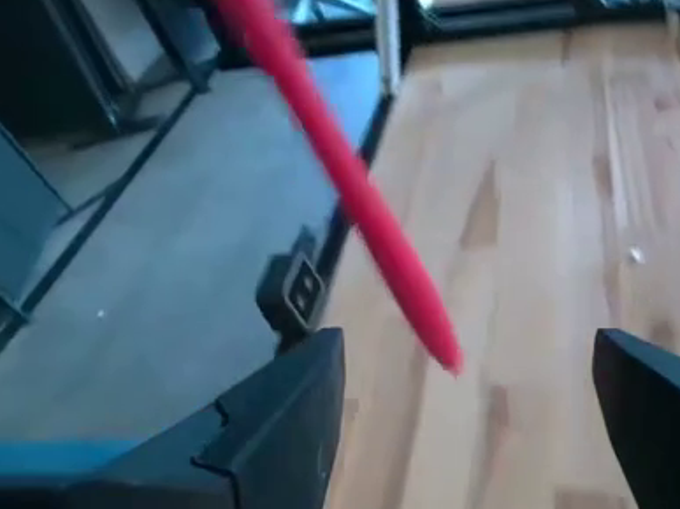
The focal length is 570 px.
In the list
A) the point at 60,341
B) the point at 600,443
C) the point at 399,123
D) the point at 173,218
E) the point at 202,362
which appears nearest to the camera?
the point at 600,443

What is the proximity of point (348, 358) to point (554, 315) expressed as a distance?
0.496 ft

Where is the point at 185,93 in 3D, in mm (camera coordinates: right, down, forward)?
(-703, -747, 2764)

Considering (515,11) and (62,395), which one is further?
(62,395)

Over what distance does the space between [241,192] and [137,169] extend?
0.580 meters

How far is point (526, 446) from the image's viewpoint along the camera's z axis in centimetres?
33.1

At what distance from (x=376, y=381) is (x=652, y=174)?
28.8 cm

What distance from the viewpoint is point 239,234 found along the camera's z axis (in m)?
1.893

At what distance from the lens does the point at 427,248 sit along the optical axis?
470mm

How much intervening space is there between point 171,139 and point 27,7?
70.3 cm

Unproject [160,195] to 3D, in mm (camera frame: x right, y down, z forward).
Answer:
(-644, -217, 2201)

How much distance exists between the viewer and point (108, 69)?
274.3 cm

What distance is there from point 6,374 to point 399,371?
67.84 inches

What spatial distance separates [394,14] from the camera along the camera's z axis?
0.658 m

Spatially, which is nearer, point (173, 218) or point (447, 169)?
point (447, 169)

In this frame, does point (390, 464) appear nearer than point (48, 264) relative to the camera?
Yes

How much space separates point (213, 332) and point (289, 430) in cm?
159.3

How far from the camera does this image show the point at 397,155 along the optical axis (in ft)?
1.879

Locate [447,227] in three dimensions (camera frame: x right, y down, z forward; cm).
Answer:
(9.3, -2.3, 48.0)

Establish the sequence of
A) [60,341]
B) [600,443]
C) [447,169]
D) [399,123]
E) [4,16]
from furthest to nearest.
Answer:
1. [4,16]
2. [60,341]
3. [399,123]
4. [447,169]
5. [600,443]

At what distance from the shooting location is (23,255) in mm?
2057

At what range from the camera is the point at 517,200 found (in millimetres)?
475

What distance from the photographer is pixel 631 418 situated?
85 mm
